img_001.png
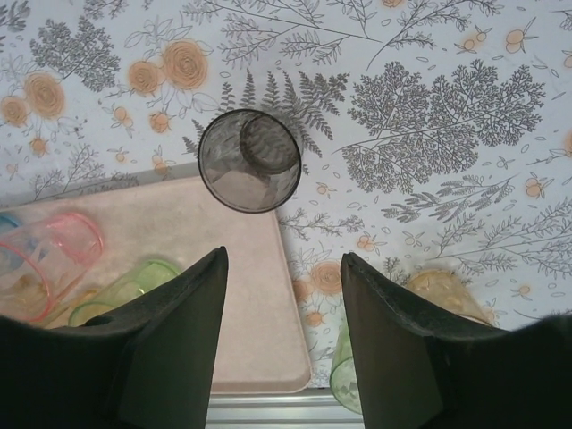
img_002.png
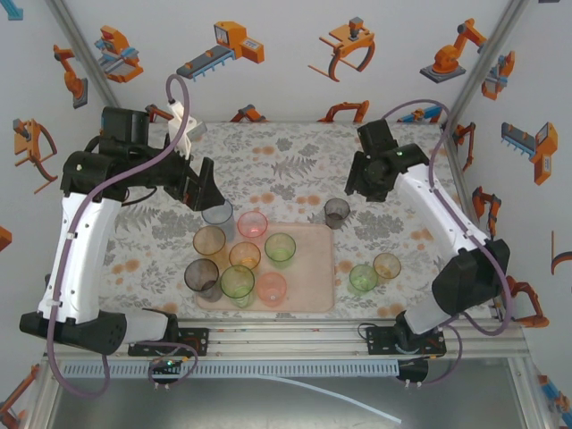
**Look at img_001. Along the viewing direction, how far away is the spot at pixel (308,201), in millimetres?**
325mm

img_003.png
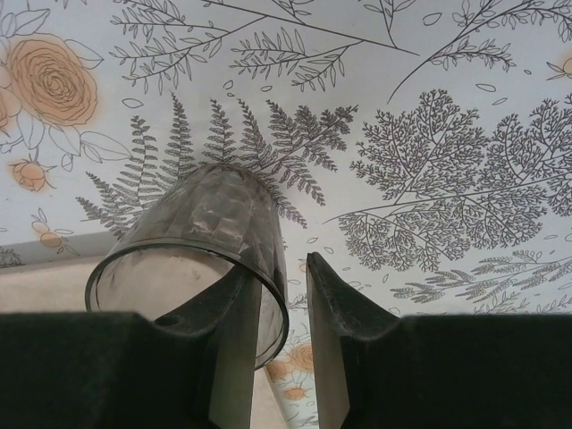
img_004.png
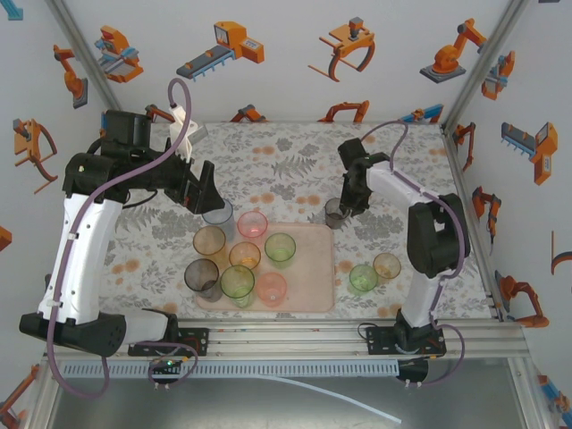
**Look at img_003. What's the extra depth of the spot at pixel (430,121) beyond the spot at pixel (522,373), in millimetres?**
128mm

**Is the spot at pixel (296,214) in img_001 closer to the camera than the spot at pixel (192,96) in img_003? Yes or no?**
no

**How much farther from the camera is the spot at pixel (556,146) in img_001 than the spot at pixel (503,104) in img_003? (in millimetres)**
119mm

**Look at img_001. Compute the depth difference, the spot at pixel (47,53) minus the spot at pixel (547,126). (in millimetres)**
46mm

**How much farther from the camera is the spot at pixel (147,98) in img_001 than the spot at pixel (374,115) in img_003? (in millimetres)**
155mm

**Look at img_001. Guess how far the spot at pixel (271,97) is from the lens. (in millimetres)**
295mm

